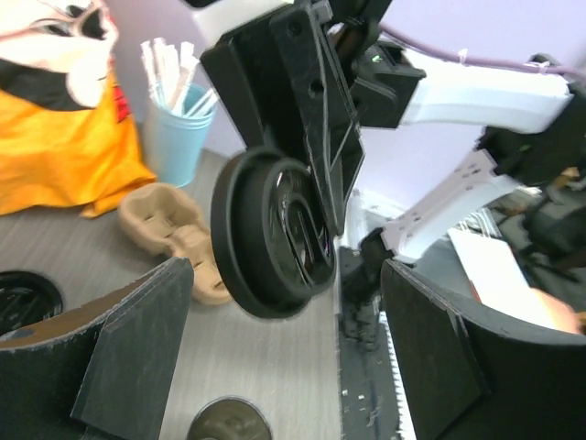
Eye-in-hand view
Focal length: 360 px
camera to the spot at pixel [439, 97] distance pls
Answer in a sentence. Along the camera's viewing axis, the spot at pixel [439, 97] is 333 mm out.
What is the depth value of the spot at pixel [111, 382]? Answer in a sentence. Looking through the camera, the spot at pixel [111, 382] is about 82 mm away.
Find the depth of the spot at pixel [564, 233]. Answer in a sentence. Judging by eye, the spot at pixel [564, 233] is 2399 mm from the camera.
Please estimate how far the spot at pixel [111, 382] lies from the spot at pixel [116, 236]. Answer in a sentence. As the crow flies, the spot at pixel [111, 382] to the spot at pixel [116, 236] is 517 mm.
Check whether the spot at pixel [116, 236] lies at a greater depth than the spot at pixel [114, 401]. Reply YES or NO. YES
